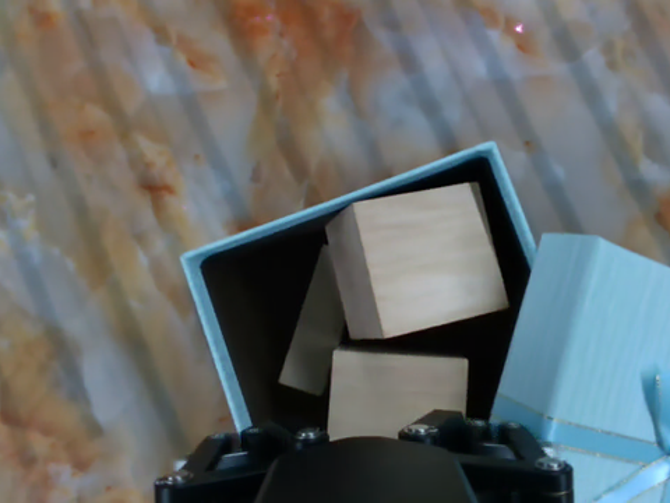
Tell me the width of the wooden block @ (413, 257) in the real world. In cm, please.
7.5 cm

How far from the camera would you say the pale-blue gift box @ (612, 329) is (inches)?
9.3 in

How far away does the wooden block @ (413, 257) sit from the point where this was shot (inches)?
10.7 in

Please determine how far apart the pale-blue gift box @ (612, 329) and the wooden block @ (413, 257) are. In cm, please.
8.4 cm

